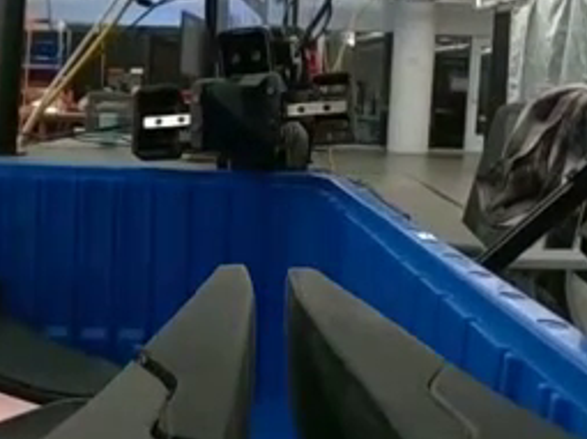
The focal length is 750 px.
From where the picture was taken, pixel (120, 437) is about 6.0 cm away.
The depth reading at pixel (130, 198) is 57.3 cm.
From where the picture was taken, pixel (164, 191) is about 57.3 cm away.
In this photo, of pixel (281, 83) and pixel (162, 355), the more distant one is pixel (281, 83).
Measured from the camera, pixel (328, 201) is 52.5 cm away.
